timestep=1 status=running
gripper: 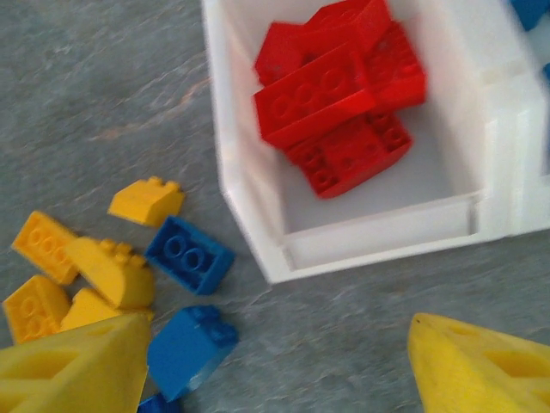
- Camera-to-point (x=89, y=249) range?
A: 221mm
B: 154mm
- A
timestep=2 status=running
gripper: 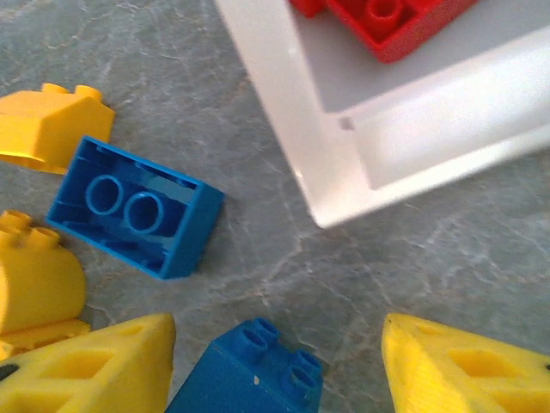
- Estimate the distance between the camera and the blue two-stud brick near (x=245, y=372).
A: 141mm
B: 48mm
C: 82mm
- C
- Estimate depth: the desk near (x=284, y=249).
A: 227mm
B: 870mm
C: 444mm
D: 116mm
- D
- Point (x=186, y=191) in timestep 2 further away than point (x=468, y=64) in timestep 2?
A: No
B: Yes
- B
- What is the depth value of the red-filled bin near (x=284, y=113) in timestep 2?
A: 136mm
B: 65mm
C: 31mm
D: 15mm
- B
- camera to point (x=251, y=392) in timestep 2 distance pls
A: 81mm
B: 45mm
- A
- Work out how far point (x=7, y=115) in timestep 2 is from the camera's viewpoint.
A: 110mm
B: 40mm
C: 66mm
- A
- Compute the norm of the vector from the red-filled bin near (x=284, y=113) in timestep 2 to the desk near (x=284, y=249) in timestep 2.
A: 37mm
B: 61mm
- B
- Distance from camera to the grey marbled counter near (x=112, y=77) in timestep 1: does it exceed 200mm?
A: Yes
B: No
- A
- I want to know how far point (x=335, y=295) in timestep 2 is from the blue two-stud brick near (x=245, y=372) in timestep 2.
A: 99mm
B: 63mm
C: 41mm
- C
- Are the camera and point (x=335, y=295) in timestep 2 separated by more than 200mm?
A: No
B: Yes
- A
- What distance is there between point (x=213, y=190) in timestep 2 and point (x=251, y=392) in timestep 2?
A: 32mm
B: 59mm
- B
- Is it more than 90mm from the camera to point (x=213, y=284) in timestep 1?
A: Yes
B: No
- A
